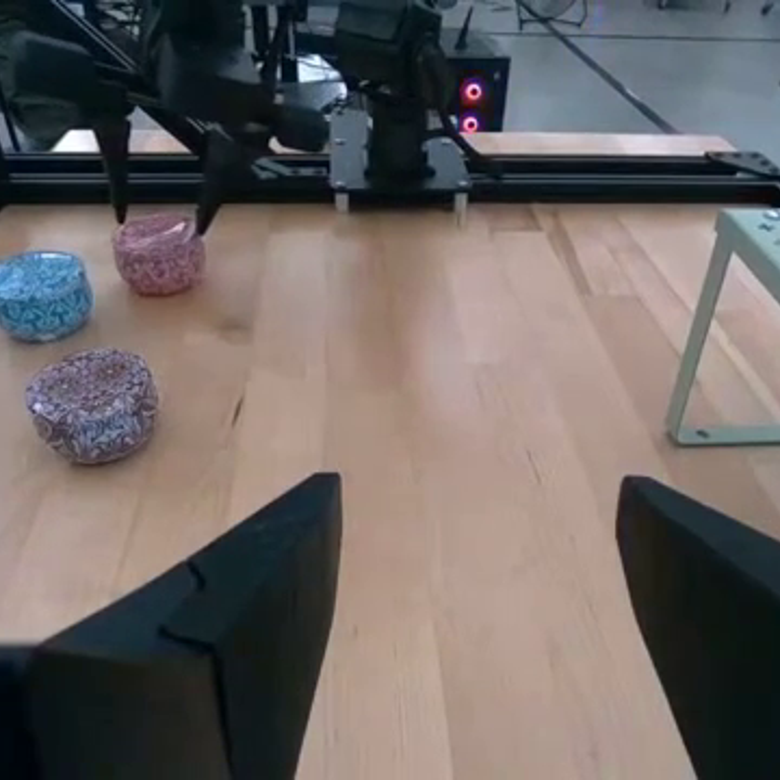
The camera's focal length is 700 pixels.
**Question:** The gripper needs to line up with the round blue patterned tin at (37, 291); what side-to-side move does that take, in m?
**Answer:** left 0.251 m

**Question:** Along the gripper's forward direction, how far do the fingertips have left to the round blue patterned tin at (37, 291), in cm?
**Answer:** 33.2 cm

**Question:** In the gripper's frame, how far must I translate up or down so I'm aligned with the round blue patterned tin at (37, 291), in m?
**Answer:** down 0.043 m

